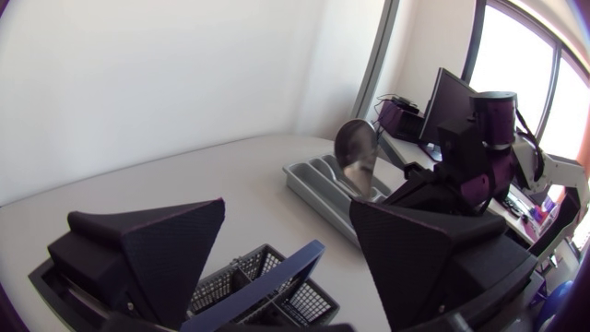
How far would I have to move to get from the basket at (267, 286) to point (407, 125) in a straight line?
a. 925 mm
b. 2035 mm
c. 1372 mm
c.
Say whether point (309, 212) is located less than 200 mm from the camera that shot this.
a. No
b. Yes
a.
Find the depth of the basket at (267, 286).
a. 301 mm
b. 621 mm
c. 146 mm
c.
